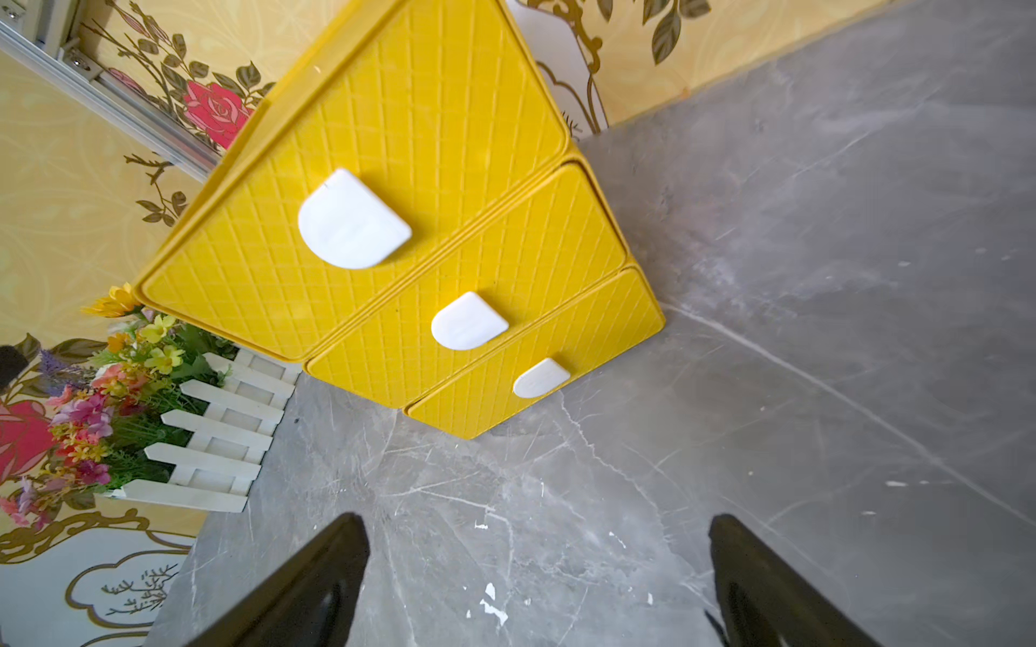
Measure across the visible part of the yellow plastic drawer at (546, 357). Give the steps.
Physical span ≈ 18.0 cm
Opposite edges: (433, 426), (651, 294)
Span in pixels = √((651 - 433)² + (426 - 294)²) = 255 px
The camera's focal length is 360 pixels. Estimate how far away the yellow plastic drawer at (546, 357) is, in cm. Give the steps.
Distance from the camera = focal length × physical span / span in pixels = 360 × 18.0 / 255 = 25.4 cm
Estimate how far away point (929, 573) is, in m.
0.149
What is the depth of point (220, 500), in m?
0.448
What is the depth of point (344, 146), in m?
0.136
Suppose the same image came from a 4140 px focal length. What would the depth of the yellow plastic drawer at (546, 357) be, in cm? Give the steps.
Distance from the camera = focal length × physical span / span in pixels = 4140 × 18.0 / 255 = 292.2 cm
